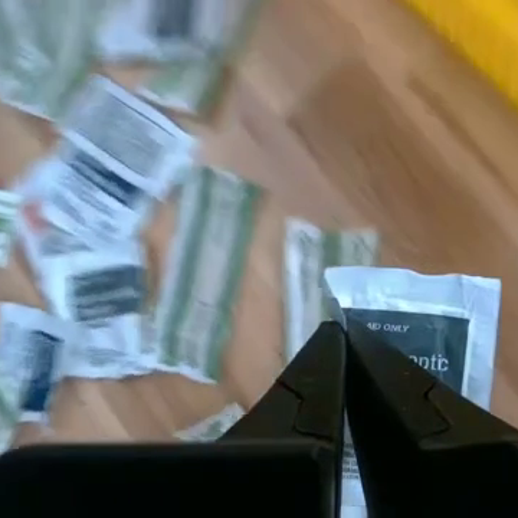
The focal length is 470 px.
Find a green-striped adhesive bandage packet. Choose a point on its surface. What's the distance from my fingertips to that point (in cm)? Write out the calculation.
Where the fingertips would meet: at (347, 339), depth ≈ 10.9 cm
Green-striped adhesive bandage packet: at (210, 245), depth ≈ 18.5 cm
Forward = object depth - fingertip depth = 18.5 - 10.9 = 7.6 cm
Right of the fingertips ≈ -4.7 cm
Down from the fingertips ≈ -2.4 cm
Distance = √(forward² + right² + down²) = √(7.6² + (-4.7)² + (-2.4)²) = 9.3 cm
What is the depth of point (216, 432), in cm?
18.3
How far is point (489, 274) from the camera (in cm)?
16.1
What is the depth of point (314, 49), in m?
0.179
